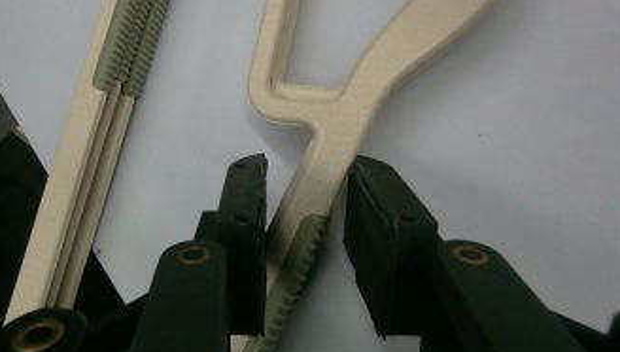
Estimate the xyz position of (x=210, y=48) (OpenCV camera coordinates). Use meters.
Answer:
(-0.033, -0.043, 0.134)

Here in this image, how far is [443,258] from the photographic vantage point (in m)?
0.069

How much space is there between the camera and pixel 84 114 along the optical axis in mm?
119

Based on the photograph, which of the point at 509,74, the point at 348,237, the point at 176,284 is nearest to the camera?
the point at 176,284

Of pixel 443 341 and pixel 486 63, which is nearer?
pixel 443 341

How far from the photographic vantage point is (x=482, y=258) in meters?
0.071

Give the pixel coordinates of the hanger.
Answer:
(403, 42)

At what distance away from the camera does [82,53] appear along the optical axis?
0.471 ft

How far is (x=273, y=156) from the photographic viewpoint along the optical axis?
105 millimetres

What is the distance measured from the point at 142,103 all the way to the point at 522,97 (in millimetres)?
111

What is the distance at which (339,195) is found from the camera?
0.307 ft

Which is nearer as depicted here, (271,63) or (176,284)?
(176,284)

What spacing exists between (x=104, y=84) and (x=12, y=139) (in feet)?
0.546

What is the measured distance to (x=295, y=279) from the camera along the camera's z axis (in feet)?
0.300

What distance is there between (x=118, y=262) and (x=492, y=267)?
0.326 ft

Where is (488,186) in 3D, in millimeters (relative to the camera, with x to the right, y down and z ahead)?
(45, 3, 109)

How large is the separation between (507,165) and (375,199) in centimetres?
4.8

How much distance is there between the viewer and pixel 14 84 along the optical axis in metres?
0.146
